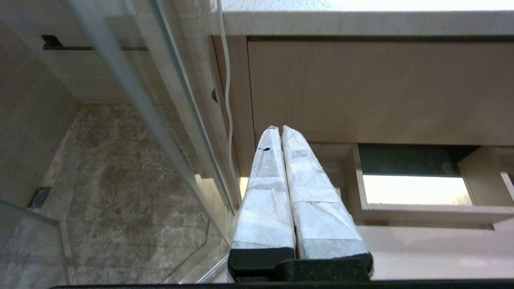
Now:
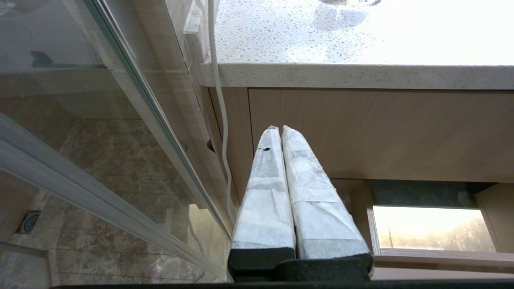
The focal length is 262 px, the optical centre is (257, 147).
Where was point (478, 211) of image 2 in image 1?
[461, 179]
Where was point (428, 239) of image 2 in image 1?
[414, 203]
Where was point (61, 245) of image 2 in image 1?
[71, 217]
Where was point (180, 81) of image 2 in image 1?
[191, 26]
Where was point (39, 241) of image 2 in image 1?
[50, 214]
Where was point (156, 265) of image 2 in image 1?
[161, 235]
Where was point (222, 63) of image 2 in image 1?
[226, 11]
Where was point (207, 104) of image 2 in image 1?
[212, 54]
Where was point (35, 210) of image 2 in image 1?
[45, 187]
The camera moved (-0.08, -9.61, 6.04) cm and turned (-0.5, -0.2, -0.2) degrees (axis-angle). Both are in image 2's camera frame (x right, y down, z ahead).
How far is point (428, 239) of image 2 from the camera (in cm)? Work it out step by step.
Match in image 1: (414, 203)
Lens distortion: small
Without the rotation = (414, 203) rotated by (0.5, 0.2, 0.2) degrees = (415, 201)
Shift in y = 201 − 239 = -38 px
Pixels from centre = 201 − 147 = 54 px
Depth = (focal length × move down − pixels from centre × move ahead) ÷ shift = (262 × (-9.61) − 54 × 6.04) ÷ (-38) = (-2517.82 − 326.16) ÷ (-38) = -2843.98 ÷ (-38) = 74.8 cm
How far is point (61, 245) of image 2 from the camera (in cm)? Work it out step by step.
Match in image 1: (71, 217)
Lens distortion: small
Without the rotation = (71, 217) rotated by (0.5, 0.2, 0.2) degrees = (73, 214)
Shift in y = 214 − 245 = -31 px
Pixels from centre = 214 − 147 = 67 px
Depth = (focal length × move down − pixels from centre × move ahead) ÷ shift = (262 × (-9.61) − 67 × 6.04) ÷ (-31) = (-2517.82 − 404.68) ÷ (-31) = -2922.5 ÷ (-31) = 94.3 cm
